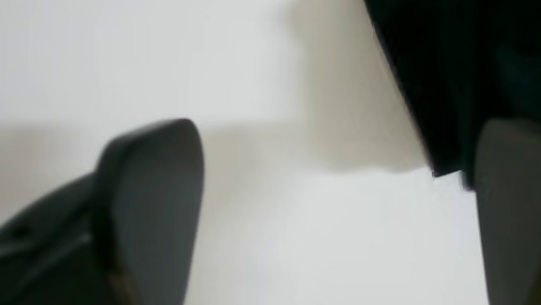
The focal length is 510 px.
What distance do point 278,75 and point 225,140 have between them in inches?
1.57

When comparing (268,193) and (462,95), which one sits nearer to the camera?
(462,95)

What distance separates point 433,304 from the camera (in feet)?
0.65

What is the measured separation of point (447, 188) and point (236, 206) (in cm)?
9.7

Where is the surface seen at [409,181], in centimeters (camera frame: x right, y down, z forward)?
(5.3, 1.1, 19.0)

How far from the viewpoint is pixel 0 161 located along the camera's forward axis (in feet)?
0.96

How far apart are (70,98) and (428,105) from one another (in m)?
0.17

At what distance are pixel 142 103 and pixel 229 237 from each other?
0.07 meters

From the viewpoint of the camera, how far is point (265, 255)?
0.769 ft

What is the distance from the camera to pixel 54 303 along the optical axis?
78 millimetres

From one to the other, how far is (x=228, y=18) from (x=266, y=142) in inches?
2.03

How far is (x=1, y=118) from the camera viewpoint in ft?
0.93

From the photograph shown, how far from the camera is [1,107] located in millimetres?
282

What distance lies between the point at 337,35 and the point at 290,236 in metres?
0.09

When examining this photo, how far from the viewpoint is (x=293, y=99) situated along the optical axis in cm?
20.7

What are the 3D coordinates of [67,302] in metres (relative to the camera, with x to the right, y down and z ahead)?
(-0.030, 0.022, 0.080)

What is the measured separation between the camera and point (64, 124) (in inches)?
10.59

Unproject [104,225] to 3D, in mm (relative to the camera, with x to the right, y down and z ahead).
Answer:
(-25, 11, 83)

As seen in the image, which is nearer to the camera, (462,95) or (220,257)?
(462,95)

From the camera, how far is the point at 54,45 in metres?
0.26
